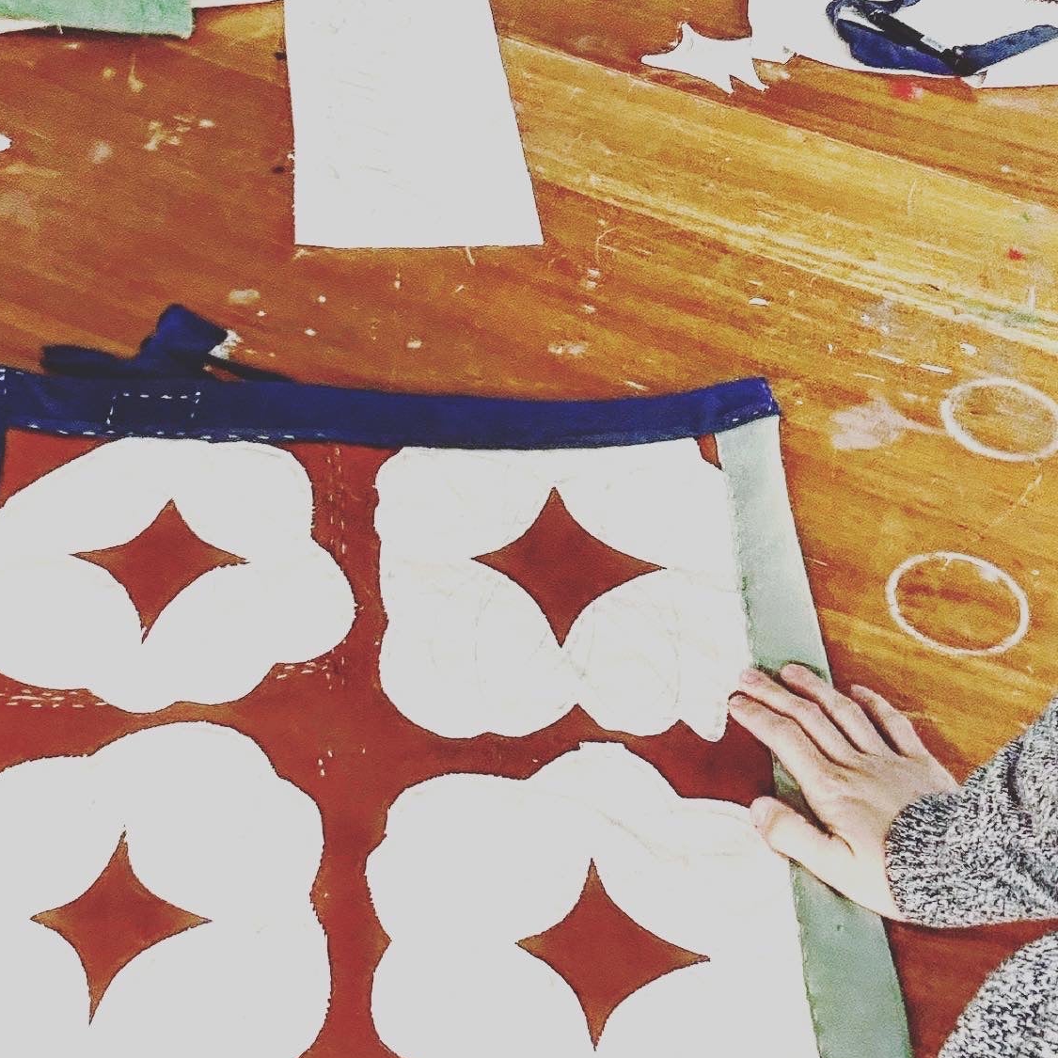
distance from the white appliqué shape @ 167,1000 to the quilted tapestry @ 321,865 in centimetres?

Straight line: 12.0cm.

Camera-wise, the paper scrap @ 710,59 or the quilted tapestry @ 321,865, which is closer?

Looks like the quilted tapestry.

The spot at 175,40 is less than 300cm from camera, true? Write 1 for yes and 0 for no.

1

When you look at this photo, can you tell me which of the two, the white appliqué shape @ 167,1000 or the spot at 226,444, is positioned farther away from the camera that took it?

The spot at 226,444 is further.

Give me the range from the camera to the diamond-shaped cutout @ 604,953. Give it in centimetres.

I'd say 98.5cm.

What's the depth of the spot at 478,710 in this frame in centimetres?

About 107.8cm from the camera.

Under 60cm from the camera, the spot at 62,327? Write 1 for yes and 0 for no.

0

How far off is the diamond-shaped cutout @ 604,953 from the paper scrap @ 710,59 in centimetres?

About 90.2cm, straight-line.

